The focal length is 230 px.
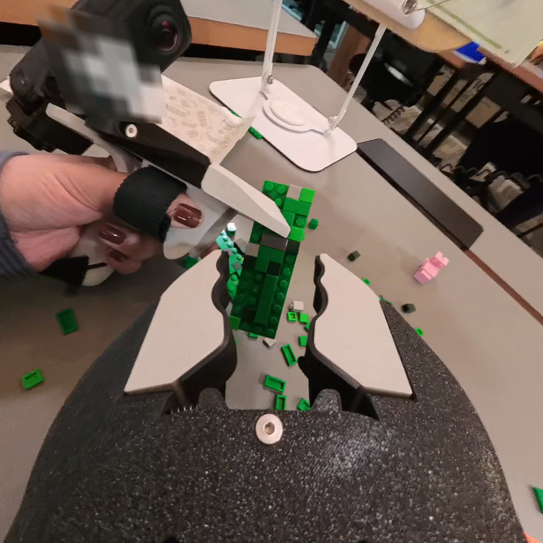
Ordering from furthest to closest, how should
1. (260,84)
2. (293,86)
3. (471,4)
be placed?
(293,86) > (260,84) > (471,4)

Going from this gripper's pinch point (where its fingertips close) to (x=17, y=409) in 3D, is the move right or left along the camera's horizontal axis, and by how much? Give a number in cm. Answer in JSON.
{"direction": "left", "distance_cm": 14.1}

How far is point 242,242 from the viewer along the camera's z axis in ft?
0.729

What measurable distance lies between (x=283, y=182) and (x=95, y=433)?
293 millimetres

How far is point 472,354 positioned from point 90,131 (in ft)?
1.215

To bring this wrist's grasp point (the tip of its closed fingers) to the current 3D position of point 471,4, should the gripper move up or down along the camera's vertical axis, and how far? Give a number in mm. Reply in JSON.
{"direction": "up", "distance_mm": 239}

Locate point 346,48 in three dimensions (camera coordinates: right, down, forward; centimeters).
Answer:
(71.6, -211.4, 216.3)

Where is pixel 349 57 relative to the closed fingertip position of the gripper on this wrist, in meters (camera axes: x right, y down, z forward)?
(0.755, -2.049, 2.048)

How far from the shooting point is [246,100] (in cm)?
36.5

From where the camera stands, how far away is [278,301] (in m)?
0.146

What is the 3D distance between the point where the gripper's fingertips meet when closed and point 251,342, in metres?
0.080

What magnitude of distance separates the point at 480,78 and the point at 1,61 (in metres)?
3.679

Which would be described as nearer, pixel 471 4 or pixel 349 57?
pixel 471 4

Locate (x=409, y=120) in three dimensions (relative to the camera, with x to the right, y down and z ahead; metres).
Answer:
(1.638, -1.789, 2.695)

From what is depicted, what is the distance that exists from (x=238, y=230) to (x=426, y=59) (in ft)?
5.478

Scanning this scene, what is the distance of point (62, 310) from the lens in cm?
15.6

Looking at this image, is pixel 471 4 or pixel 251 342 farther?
pixel 471 4

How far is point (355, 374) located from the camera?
64 mm

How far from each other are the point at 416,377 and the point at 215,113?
35.9 cm

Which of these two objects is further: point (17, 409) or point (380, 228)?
point (380, 228)

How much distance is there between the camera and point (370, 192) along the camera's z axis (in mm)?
347

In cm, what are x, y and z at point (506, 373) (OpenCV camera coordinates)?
(25.4, 11.0, 24.7)

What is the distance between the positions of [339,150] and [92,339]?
40.4 cm

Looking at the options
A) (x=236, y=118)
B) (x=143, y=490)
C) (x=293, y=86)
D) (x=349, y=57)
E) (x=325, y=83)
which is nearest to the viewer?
(x=143, y=490)

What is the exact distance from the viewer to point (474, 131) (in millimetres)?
2890

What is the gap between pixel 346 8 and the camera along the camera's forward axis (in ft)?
4.485

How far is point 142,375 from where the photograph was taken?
0.063 meters
